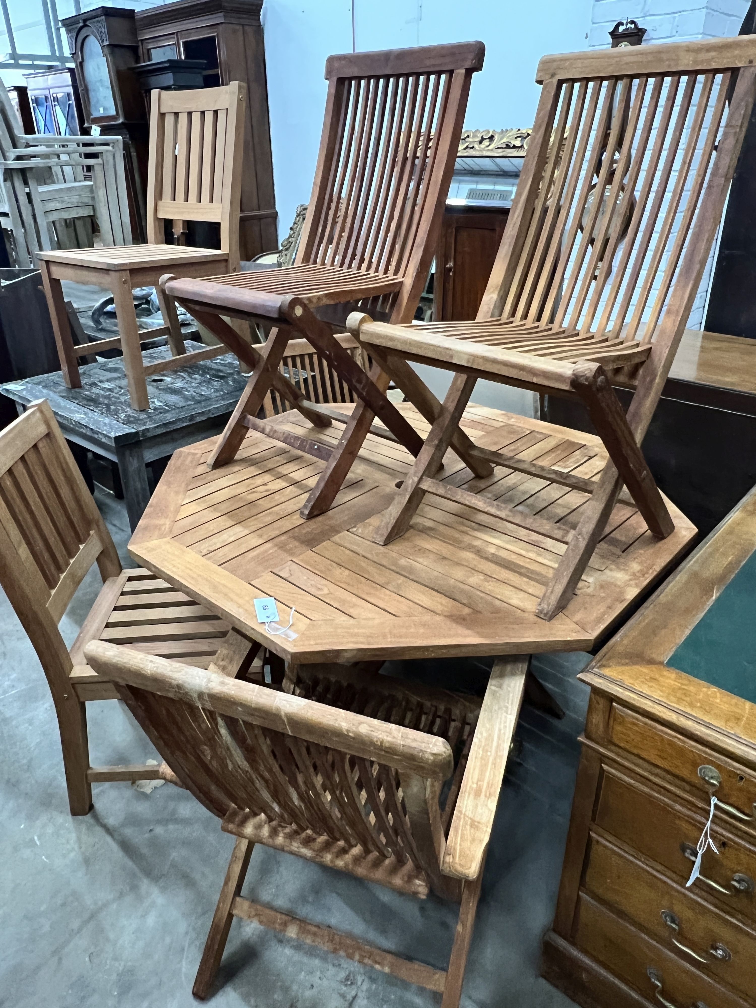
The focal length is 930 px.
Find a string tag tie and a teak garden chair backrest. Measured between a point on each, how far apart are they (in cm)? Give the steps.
String tag tie: pixel (704, 845), depth ≈ 117.3 cm
Teak garden chair backrest: pixel (291, 759), depth ≈ 110.7 cm
Gap in the image plane ≈ 52.8 cm
Depth gap = 117.3 − 110.7 = 6.6 cm
Distance = √(gap in the image plane² + depth gap²) = √(52.8² + 6.6²) = 53.2 cm
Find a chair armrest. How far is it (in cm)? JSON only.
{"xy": [485, 770], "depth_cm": 121.7}
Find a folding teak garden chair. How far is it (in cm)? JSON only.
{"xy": [351, 244], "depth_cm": 192.8}
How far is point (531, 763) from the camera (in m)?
1.89
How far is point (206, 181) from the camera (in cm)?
250.4
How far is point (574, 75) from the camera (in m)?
1.58
